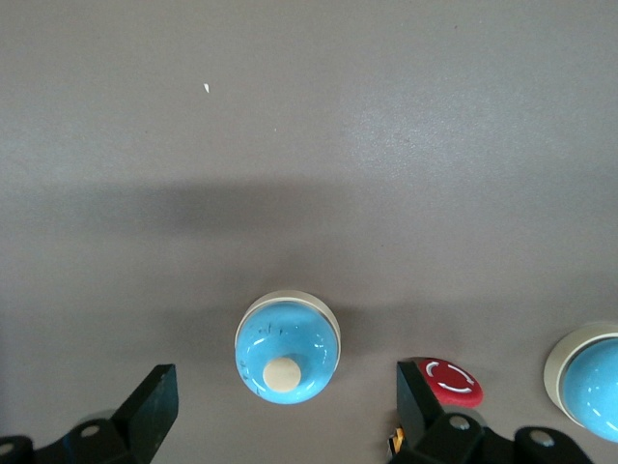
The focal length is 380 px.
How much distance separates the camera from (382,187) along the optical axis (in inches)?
8.56

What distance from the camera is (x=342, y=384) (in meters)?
0.238

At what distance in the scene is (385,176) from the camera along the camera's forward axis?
0.216 meters

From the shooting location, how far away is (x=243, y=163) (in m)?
0.219

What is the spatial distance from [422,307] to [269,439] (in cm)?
13.3

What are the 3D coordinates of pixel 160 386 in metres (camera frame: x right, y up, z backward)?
(-0.054, -0.054, -0.132)

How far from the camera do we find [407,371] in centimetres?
13.7

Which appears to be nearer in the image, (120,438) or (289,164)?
(120,438)

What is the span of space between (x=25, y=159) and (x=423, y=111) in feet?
0.781

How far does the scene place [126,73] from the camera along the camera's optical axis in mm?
214

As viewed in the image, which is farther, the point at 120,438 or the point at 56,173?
the point at 56,173

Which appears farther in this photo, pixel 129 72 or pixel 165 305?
pixel 165 305

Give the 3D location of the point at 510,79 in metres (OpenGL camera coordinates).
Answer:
(0.110, 0.085, -0.205)

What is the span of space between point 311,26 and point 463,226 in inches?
5.61

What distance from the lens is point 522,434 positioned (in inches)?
3.85

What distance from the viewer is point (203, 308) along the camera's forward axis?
0.769 feet

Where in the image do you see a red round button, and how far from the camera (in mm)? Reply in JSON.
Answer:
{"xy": [451, 378], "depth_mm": 214}

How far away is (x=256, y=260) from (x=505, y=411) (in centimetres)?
18.5
